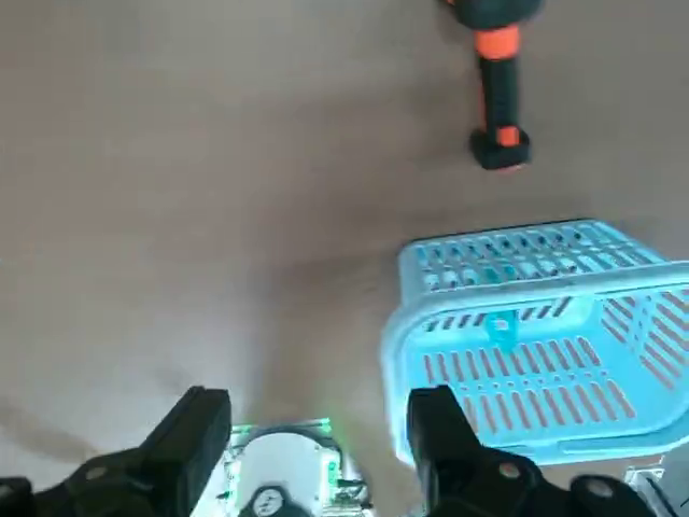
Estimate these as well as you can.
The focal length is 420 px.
- farther from lens, the spot at (60,432) or the blue lattice basket at (537,376): the spot at (60,432)
- point-to-point distance the spot at (51,413)–the blue lattice basket at (537,376): 29.0in
- Euclidean distance the spot at (116,284) to the spot at (528,387): 21.4in
- the spot at (528,387) z distance from camera: 20.5in
- depth of the spot at (475,339): 23.1in
- camera range to the spot at (33,366): 24.1in
- the spot at (116,284) depth estimate: 21.3in
- viewer distance to the spot at (51,413): 26.1in
